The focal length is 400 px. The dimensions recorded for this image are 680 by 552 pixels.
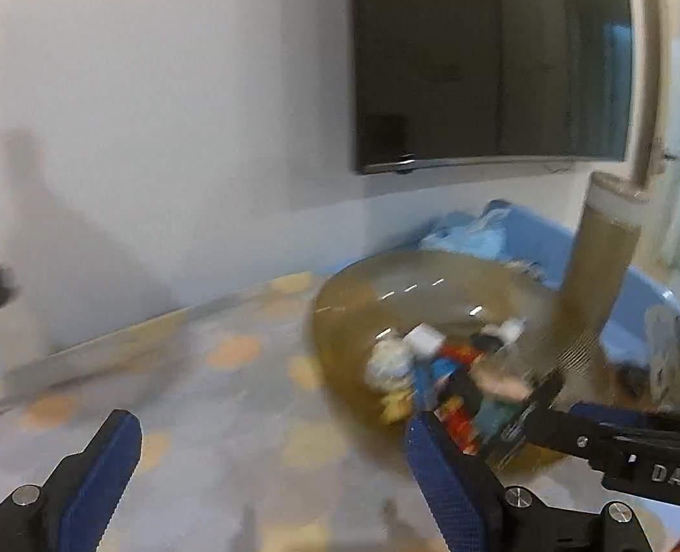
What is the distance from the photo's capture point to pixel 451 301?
37.9 cm

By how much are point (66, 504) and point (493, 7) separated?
0.542 m

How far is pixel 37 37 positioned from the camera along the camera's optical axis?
216 mm

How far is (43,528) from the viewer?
4.9cm

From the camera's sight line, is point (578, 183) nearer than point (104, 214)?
No

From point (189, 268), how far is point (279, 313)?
0.362 ft

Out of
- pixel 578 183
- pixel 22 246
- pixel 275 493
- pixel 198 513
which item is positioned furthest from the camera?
pixel 578 183

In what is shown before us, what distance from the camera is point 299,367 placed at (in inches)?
14.04

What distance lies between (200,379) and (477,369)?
244 millimetres

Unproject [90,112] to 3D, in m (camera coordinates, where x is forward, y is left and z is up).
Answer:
(0.278, 0.212, 0.152)

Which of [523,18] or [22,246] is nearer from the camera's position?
[22,246]

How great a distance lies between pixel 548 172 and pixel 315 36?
65.7 cm

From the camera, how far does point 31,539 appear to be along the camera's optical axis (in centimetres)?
4.3

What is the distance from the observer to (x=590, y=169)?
0.974m

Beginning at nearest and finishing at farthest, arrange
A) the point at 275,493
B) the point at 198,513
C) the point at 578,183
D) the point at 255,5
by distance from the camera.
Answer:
the point at 198,513
the point at 275,493
the point at 255,5
the point at 578,183

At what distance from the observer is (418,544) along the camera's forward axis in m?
0.214

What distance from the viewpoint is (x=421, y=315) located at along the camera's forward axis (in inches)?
14.59

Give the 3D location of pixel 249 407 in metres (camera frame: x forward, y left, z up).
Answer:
(0.309, 0.073, -0.109)

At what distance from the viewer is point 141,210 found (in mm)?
348

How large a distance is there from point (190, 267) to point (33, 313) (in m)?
0.179

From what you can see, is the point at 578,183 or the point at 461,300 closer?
the point at 461,300

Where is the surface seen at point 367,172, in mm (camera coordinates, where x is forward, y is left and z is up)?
(368, -28, 98)

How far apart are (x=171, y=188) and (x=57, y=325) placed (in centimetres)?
18.8
